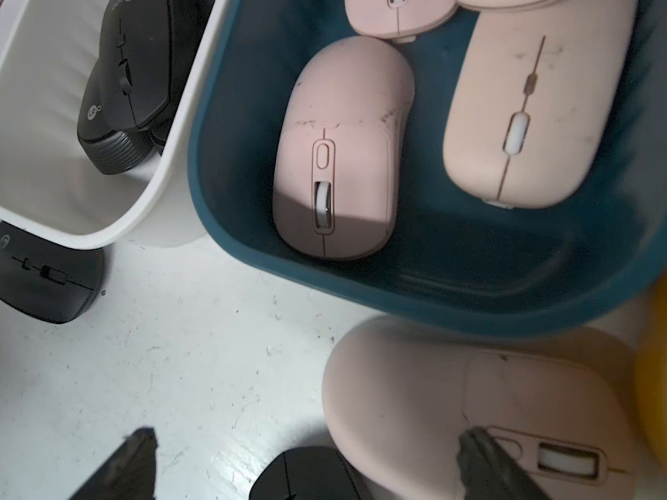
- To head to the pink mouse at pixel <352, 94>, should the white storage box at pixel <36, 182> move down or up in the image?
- Up.
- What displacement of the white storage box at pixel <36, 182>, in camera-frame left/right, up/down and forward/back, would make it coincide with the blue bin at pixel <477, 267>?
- 24.7 centimetres right / 4.2 centimetres down / 8.6 centimetres back.
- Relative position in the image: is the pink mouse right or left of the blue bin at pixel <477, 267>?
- Left.
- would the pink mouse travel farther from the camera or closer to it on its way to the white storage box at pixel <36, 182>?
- Farther.
